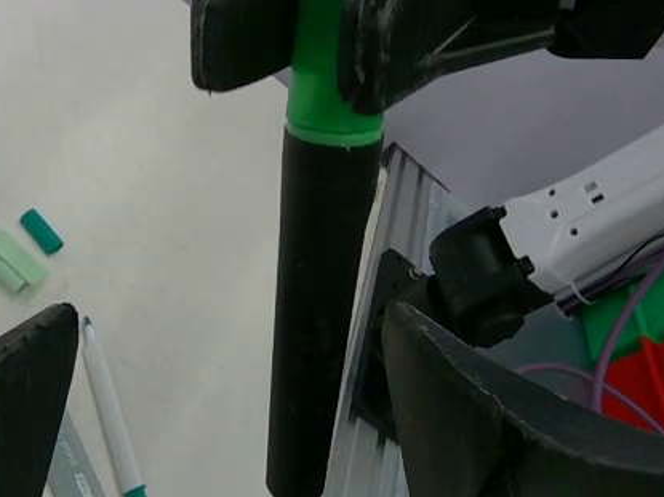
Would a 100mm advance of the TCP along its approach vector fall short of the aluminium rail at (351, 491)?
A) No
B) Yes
A

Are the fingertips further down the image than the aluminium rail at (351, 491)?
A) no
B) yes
A

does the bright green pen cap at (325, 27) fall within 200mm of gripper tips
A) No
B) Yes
B

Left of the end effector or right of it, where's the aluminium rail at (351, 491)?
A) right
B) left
A

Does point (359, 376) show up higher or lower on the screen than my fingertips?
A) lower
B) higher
A

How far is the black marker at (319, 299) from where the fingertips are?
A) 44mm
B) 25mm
A

